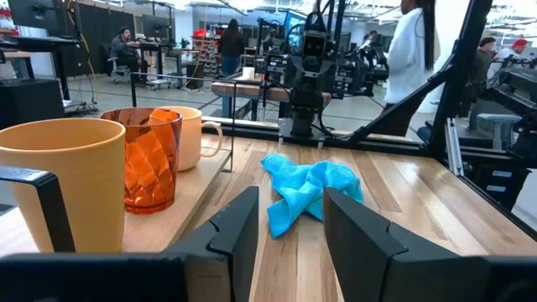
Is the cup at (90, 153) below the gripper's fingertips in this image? No.
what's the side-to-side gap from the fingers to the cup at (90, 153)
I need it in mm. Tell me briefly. 141 millimeters to the left, roughly.
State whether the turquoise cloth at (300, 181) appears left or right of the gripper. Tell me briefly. Right!
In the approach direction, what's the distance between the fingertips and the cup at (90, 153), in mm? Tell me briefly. 87 millimeters.
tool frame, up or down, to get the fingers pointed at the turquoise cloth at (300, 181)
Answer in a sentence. Move down.
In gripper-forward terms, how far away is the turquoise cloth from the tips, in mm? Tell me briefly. Something like 341 millimeters.
